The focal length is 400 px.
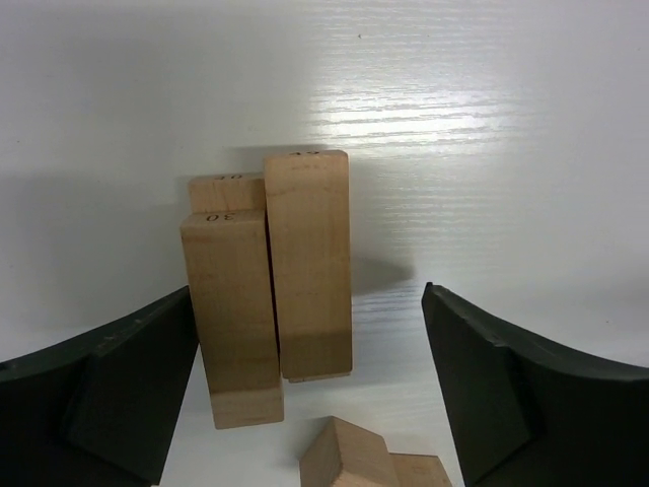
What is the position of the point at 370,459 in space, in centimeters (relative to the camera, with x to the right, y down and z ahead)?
(1.8, 9.0, 16.6)

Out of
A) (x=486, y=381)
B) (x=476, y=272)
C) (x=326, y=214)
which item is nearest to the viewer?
(x=486, y=381)

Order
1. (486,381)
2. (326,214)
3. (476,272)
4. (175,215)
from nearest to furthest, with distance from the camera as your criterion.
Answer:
(486,381) → (326,214) → (175,215) → (476,272)

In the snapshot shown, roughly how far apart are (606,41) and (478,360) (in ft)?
0.42

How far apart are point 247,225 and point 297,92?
5.0 centimetres

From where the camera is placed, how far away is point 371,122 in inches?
5.46

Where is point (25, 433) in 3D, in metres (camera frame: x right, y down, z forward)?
(-0.049, 0.031, 0.064)

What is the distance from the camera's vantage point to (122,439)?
3.63 inches

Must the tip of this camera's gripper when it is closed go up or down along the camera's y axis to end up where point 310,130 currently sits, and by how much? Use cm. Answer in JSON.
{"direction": "up", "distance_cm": 5.8}

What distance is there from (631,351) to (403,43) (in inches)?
6.97

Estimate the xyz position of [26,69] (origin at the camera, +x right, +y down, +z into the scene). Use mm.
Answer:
(-92, -53, 120)

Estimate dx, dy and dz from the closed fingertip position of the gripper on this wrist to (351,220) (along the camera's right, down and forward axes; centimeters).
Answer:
(1.5, -2.7, 0.0)

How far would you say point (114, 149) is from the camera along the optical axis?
131mm

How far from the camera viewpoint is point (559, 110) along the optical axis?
0.15 meters

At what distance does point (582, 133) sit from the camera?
0.492ft

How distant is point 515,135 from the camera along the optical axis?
0.15 meters

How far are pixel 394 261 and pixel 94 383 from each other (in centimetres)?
10.8

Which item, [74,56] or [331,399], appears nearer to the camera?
[74,56]

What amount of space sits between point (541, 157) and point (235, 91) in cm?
11.5

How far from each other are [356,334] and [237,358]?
5.4 centimetres

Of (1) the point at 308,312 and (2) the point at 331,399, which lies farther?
(2) the point at 331,399

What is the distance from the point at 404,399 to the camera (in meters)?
0.18

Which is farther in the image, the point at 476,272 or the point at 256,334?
the point at 476,272

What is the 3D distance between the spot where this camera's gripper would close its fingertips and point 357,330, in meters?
0.03

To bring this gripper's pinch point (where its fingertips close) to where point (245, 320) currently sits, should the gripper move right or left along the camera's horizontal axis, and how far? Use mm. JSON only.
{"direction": "left", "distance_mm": 19}

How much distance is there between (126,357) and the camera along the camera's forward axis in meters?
0.09

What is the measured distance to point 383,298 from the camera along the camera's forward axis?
6.35 inches
